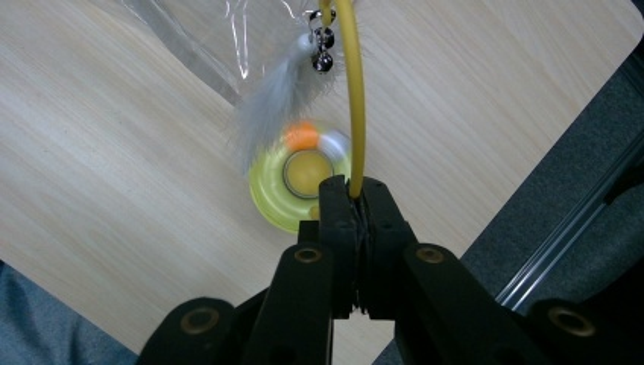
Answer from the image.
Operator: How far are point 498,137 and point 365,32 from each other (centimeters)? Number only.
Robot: 17.7
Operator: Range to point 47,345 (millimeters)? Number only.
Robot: 315
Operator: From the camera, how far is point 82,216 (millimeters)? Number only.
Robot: 292
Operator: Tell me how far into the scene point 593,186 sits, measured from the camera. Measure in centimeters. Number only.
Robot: 113.1
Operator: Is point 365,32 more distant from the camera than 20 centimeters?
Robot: Yes.
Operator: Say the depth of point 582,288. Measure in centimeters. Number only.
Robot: 117.4
